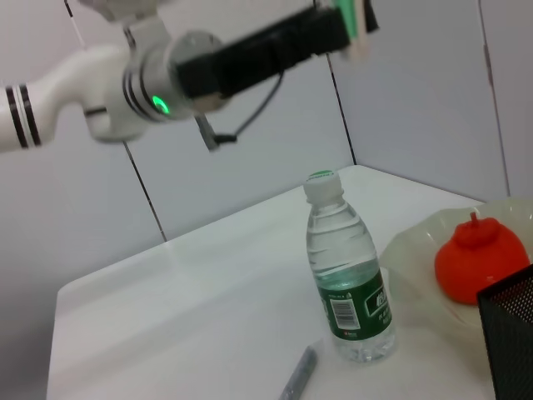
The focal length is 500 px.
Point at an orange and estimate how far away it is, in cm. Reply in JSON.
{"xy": [482, 259], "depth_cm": 48.1}
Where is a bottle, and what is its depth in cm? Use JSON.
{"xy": [346, 284], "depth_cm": 43.6}
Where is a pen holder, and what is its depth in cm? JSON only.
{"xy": [510, 334], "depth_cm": 31.2}
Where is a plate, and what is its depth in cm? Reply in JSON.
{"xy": [412, 262], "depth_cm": 53.4}
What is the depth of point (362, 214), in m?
0.778
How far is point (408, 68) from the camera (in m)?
0.733
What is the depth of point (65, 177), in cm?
86.0
